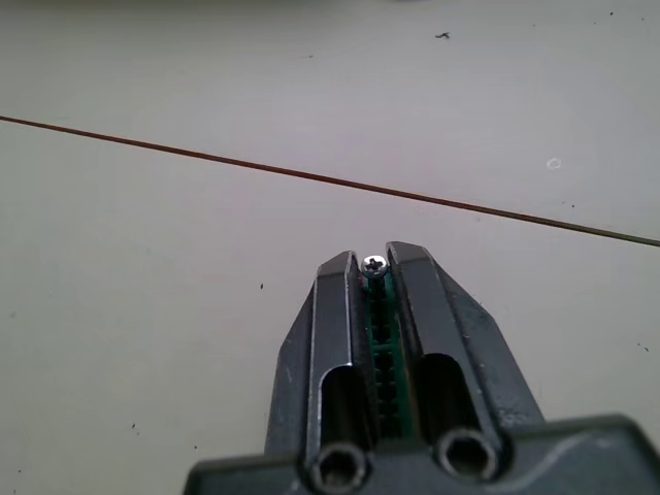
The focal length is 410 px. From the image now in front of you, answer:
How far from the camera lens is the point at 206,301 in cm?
13.2

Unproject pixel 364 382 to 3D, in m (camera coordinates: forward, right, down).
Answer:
(0.064, 0.005, 0.022)

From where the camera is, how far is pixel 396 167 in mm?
152

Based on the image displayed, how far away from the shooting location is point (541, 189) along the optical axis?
0.453 ft

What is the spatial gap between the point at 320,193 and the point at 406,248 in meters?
0.068

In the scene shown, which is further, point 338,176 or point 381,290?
point 338,176

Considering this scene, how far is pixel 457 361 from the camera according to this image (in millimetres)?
60

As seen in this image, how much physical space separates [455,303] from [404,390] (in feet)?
0.066

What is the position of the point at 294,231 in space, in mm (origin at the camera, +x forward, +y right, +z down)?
(143, -13, -5)

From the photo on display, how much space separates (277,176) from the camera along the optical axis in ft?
0.520

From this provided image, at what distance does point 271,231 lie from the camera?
0.145m

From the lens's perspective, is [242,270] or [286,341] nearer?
[286,341]

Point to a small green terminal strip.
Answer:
(384, 356)

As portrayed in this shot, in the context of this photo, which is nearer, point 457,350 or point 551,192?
point 457,350

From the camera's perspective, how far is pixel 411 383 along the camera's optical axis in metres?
0.063

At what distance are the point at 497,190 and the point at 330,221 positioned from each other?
6.0 cm

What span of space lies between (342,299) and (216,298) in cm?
7.0

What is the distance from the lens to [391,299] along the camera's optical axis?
0.289 ft
